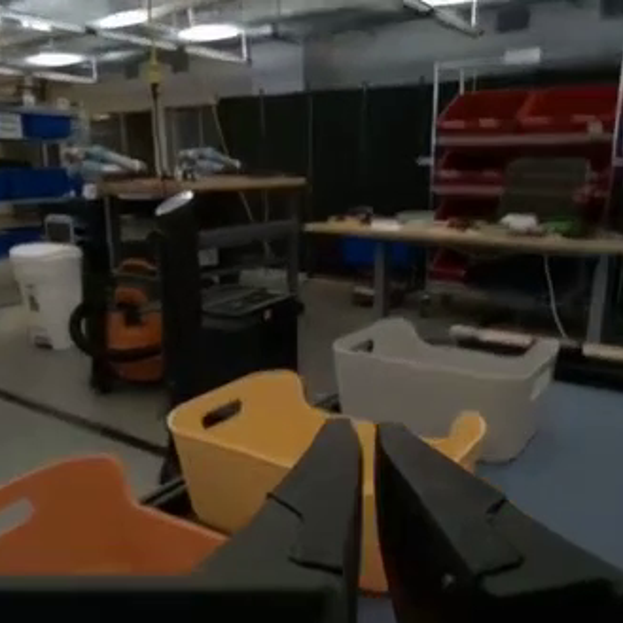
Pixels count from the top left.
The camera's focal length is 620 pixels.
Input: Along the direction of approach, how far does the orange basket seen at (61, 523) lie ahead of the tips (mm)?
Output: Roughly 216 millimetres
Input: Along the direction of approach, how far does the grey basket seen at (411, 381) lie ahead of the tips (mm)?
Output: Roughly 410 millimetres
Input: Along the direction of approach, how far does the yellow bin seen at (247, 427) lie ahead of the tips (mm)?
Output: Roughly 363 millimetres
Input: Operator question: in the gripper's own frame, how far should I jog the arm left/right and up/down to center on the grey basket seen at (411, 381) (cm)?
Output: 7.3 centimetres right; 16.2 centimetres down
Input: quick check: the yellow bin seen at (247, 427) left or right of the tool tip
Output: Left
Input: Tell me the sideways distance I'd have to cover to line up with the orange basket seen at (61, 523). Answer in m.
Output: 0.166 metres left
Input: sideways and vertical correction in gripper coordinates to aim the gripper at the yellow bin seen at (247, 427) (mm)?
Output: 70 millimetres left; 183 millimetres down
